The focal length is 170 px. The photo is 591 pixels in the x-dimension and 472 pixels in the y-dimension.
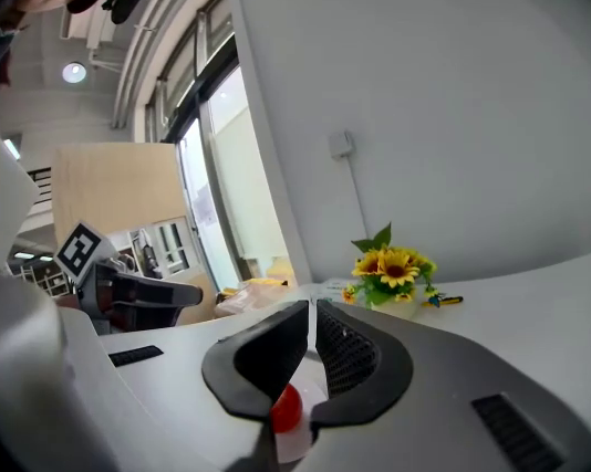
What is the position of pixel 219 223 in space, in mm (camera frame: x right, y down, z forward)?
(-746, -111, 1578)

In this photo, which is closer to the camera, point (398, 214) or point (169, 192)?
point (398, 214)

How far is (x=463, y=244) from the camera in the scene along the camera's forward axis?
0.39m

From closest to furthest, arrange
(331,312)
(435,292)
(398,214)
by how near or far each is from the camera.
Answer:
(331,312), (435,292), (398,214)

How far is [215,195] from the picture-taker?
155.2 cm

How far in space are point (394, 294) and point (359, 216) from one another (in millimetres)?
339

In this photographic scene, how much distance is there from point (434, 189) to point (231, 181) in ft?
4.92

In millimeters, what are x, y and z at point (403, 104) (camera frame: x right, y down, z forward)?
(338, -416, 372)

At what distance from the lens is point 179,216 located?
128.2 centimetres

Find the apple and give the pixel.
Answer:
(284, 407)

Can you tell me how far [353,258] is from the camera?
0.63 m

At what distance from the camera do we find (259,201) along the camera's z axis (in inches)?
51.09

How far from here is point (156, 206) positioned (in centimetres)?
112.7

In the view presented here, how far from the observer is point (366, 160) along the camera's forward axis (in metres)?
0.50

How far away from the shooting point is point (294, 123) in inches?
23.68

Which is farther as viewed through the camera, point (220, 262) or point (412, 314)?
point (220, 262)

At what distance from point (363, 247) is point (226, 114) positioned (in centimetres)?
167.9

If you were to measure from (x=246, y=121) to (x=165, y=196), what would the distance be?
0.91 meters
